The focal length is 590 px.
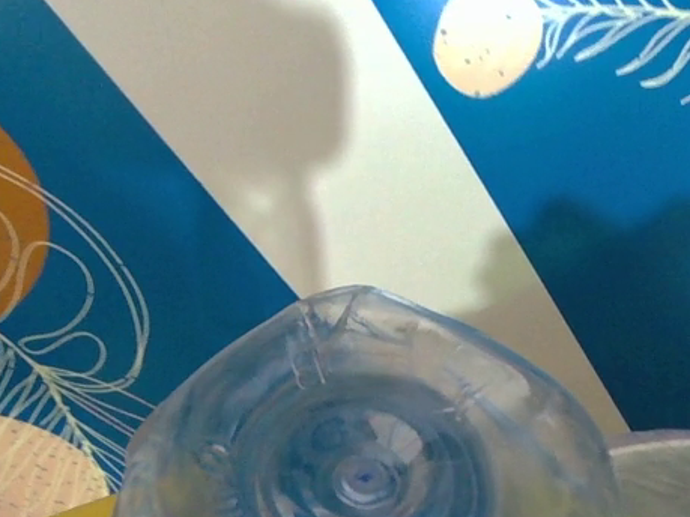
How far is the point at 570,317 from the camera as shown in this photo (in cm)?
34.9

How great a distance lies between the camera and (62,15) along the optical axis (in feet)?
0.912

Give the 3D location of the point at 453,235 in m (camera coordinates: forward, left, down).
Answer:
(0.325, -0.059, -0.012)

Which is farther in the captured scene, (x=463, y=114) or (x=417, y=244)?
(x=417, y=244)

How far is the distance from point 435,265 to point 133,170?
0.563 ft

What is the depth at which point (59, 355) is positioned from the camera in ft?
1.232

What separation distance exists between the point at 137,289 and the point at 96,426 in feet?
0.412

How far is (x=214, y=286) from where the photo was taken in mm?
347

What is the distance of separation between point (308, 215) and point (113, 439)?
23.0cm

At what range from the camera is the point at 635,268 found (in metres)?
0.331

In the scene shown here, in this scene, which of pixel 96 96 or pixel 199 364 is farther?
pixel 199 364

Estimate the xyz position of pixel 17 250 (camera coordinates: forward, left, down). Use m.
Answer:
(0.339, 0.189, -0.005)

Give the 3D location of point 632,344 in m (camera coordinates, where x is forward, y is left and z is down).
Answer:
(0.357, -0.175, 0.053)

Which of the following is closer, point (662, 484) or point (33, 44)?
point (662, 484)

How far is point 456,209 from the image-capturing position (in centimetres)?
31.8

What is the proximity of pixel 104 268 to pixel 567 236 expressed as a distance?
0.263 meters

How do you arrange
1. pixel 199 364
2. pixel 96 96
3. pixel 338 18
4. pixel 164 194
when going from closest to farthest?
pixel 338 18 → pixel 96 96 → pixel 164 194 → pixel 199 364

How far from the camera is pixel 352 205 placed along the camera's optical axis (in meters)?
0.318

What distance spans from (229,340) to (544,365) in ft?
0.651

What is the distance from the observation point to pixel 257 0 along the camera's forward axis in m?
0.272

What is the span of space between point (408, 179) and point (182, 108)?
11.9 cm

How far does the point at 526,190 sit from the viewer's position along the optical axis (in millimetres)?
310

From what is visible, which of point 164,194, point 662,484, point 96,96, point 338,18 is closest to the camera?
point 662,484
